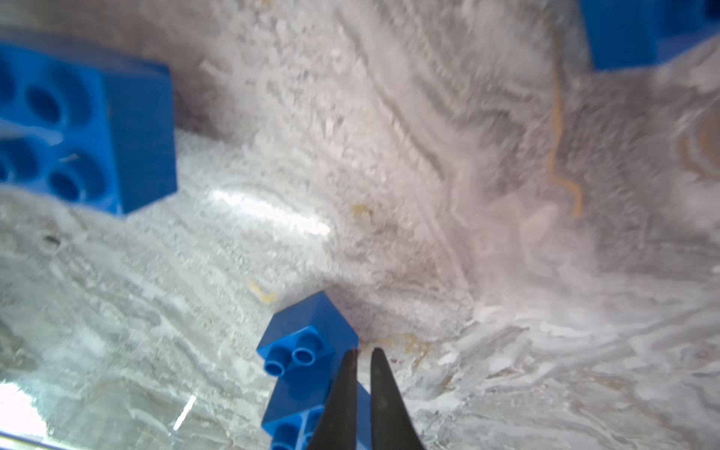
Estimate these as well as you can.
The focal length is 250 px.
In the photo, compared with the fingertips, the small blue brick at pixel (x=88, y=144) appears higher.
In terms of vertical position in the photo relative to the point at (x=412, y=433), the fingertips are further up.
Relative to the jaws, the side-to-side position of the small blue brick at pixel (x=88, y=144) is 6.2 cm left.
